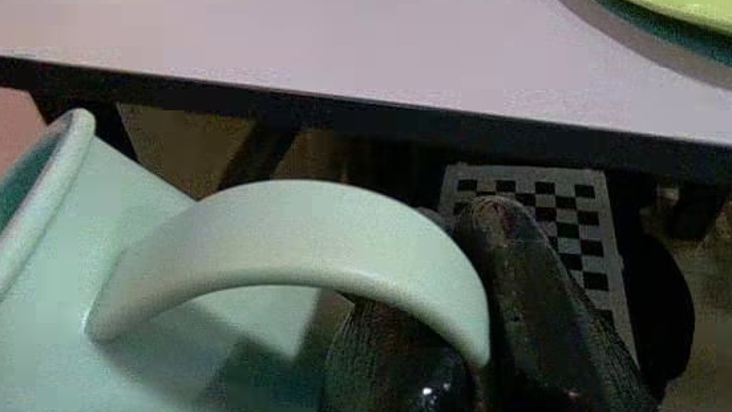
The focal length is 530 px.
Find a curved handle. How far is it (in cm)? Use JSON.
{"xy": [343, 238], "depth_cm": 6.1}
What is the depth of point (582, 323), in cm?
6.3
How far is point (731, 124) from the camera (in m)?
0.203
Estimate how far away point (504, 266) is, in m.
0.070
